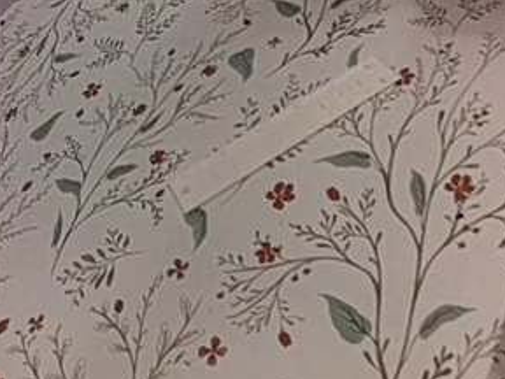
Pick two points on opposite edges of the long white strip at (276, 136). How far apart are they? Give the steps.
Real size ≈ 14.9 cm
Opposite edges: (177, 197), (389, 68)
Apparent size = sqrt((389 - 177)^2 + (197 - 68)^2) = 248 px
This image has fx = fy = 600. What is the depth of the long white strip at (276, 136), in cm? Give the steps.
Distance from the camera = focal length * real size / apparent size = 600 * 14.9 / 248 = 36.0 cm
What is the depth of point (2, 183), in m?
0.422
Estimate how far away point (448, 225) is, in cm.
27.5
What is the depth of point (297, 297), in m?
0.281
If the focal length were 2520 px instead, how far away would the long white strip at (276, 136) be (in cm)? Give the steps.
Distance from the camera = focal length * real size / apparent size = 2520 * 14.9 / 248 = 151.4 cm
